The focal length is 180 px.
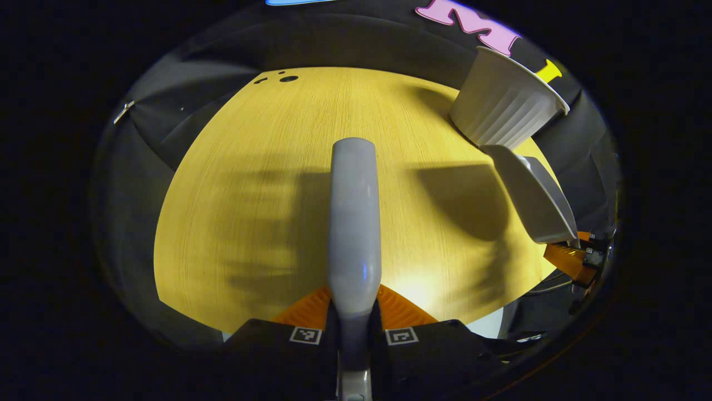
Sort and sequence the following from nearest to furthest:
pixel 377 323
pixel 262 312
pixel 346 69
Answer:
pixel 377 323 → pixel 262 312 → pixel 346 69

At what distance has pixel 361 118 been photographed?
0.28m

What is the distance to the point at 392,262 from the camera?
18.2 centimetres

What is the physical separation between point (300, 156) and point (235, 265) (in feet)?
0.59

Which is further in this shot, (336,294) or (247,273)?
(247,273)

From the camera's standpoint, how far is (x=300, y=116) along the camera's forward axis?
0.27 metres

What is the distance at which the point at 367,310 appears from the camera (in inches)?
3.75

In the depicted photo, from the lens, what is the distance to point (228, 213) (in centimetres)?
18.3

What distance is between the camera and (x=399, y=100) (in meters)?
0.33

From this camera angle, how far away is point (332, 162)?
0.14m

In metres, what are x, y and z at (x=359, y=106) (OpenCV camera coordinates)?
(0.008, -0.213, 0.298)

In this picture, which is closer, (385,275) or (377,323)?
(377,323)

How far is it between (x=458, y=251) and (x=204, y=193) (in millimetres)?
359

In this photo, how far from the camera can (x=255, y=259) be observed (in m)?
0.17

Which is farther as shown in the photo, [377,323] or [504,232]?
[504,232]

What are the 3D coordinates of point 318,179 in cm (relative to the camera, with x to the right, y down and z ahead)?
(-4.5, -3.4, 21.6)

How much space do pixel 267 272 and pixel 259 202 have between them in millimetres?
94

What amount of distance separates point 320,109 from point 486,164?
0.34 meters

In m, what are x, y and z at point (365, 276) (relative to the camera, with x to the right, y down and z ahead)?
(0.007, 0.050, 0.100)

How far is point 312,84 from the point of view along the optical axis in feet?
1.09

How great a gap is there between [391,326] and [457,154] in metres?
0.31

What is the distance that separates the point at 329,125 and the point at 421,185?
18.1 centimetres

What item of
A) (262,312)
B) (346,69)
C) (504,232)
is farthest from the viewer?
(346,69)
